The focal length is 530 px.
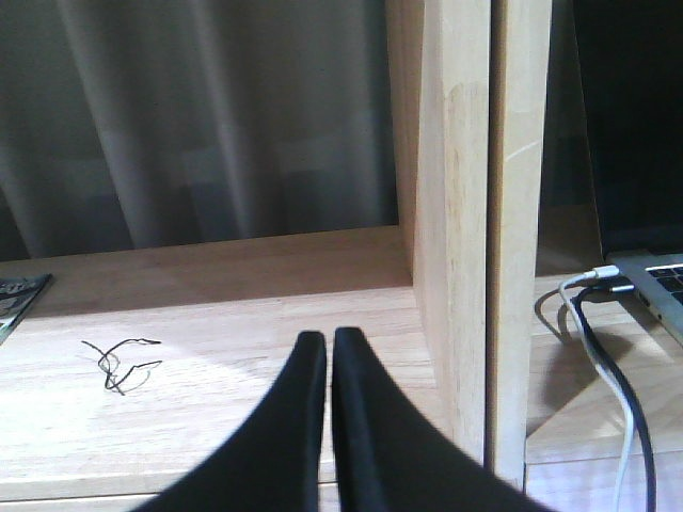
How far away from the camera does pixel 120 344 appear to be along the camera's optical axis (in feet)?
1.39

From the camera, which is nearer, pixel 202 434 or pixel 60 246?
pixel 202 434

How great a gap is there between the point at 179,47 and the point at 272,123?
125 millimetres

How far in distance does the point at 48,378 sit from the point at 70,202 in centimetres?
31.7

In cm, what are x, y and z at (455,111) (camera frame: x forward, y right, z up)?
(21.4, 5.1, 4.9)

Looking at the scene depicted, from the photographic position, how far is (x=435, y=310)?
0.31m

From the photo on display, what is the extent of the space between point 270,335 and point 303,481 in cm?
35.6

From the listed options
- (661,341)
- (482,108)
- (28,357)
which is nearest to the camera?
(482,108)

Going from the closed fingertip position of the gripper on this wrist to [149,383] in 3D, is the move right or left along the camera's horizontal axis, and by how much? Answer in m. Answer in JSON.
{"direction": "left", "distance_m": 0.128}

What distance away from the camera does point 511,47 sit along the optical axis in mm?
208

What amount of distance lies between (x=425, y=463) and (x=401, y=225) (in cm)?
46.8

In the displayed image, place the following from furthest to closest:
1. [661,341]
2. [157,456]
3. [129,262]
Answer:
[129,262] → [661,341] → [157,456]

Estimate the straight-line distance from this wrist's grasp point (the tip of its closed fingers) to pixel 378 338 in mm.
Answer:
280

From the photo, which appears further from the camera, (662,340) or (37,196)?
(37,196)

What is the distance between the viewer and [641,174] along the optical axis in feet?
1.44

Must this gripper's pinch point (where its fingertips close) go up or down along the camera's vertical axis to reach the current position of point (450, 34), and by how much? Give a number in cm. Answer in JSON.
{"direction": "up", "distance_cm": 10.6}

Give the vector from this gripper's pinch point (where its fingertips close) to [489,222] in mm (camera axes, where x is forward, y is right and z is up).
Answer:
(125, 74, 35)

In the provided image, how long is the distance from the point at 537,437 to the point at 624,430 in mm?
48

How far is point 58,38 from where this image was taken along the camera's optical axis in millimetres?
568

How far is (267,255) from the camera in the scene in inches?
21.17

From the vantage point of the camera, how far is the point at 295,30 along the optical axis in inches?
22.03

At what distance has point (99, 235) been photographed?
2.208 feet

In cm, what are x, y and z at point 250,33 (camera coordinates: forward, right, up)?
(56.0, -8.4, 21.1)

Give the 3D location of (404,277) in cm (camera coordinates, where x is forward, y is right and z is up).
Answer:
(46.8, 6.7, -4.0)

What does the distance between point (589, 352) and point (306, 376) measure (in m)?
0.30

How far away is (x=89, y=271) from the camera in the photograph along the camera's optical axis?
550 mm

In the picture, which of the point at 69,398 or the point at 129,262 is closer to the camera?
the point at 69,398
